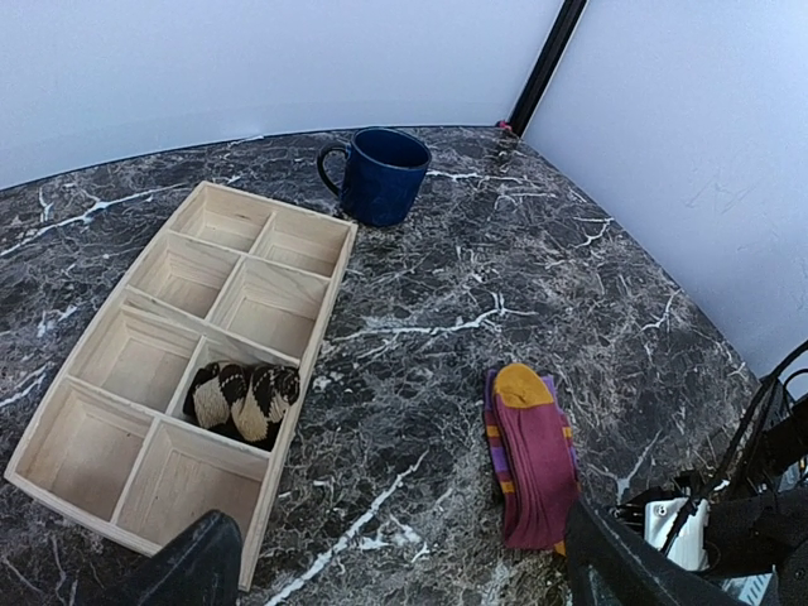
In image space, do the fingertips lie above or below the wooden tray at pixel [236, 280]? In the picture, the fingertips are below the wooden tray at pixel [236, 280].
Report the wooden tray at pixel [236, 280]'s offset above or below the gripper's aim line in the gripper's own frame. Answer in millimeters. Move 32 millimeters down.
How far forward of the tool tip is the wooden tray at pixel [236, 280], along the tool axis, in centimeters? 24.6 centimeters along the approach axis.
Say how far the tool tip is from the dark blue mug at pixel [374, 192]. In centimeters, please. It measures 39.2 centimeters.
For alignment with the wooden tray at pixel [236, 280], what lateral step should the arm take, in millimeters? Maybe 126 millimeters left.
